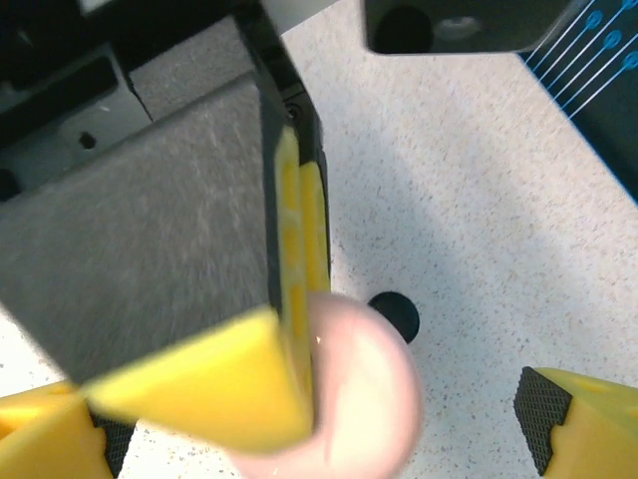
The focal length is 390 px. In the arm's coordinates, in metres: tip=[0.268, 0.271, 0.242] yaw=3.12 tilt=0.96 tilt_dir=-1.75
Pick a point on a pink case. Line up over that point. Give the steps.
Pink case: at (364, 400)
Where the gripper would land: (326, 388)
Error right in the picture: about 0.005 m
Error up in the picture: about -0.004 m
Picture right, in the arm's axes = (cos(yaw), sin(yaw)) = (cos(3.12), sin(3.12)) = (-1.000, 0.022)
Picture up, in the arm's axes = (-sin(yaw), cos(yaw)) = (-0.022, -1.000)
Move = error right * picture right + error up * picture up = 0.005 * (-1.000, 0.022) + (-0.004) * (-0.022, -1.000) = (-0.005, 0.004) m
Goal = tip + move = (0.268, 0.271) + (-0.005, 0.004) = (0.263, 0.275) m
Length of the move = sqrt((-0.005)^2 + 0.004^2) = 0.006 m
Already lined up (within 0.02 m)? 0.006 < 0.02, so yes
